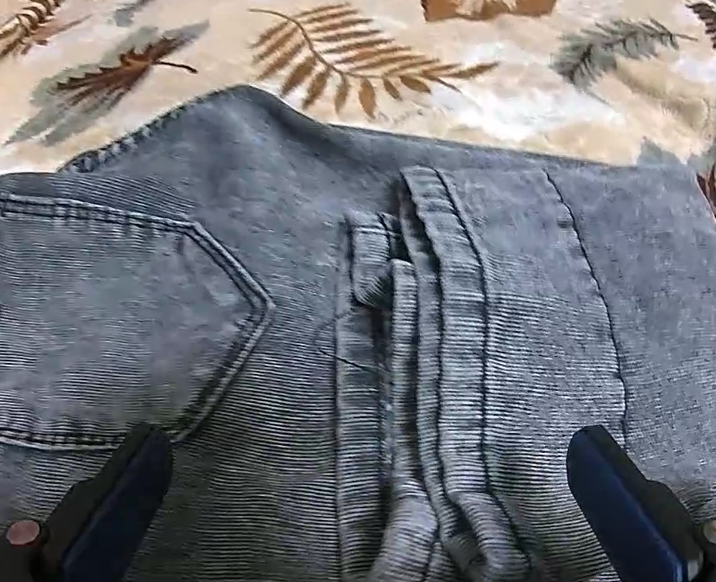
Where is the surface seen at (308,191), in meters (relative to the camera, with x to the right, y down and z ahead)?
(-0.021, -0.043, 0.207)

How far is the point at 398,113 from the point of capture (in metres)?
0.253

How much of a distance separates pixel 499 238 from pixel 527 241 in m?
0.011

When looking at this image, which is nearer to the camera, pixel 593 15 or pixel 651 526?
pixel 651 526

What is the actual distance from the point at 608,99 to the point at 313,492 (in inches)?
11.27

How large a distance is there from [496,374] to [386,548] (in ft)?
0.194

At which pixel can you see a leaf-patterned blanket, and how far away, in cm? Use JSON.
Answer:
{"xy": [367, 32], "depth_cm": 31.2}

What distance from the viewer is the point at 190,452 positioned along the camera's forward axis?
14.2cm

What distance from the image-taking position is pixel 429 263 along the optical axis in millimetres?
165

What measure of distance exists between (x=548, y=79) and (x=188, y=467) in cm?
28.9

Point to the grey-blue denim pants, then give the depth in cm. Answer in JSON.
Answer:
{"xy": [286, 333], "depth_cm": 17.1}

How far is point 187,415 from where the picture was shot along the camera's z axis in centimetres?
14.8

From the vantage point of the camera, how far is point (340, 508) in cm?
13.3

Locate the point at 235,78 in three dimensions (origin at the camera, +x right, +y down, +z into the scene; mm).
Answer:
(-76, -132, 278)

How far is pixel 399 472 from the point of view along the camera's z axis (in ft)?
0.440

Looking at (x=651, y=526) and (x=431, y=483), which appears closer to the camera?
(x=651, y=526)

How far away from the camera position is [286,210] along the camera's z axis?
0.202 meters

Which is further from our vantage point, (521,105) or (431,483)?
(521,105)

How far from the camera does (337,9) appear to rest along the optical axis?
334 millimetres
